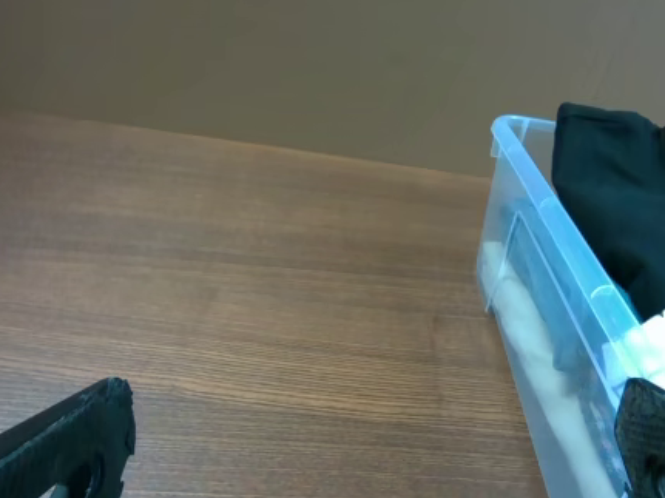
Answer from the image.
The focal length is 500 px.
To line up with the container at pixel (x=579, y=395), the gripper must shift right.
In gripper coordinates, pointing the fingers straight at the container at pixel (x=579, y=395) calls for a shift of 11 centimeters to the right and 12 centimeters down.
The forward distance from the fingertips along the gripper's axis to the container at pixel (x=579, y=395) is 12 centimeters.
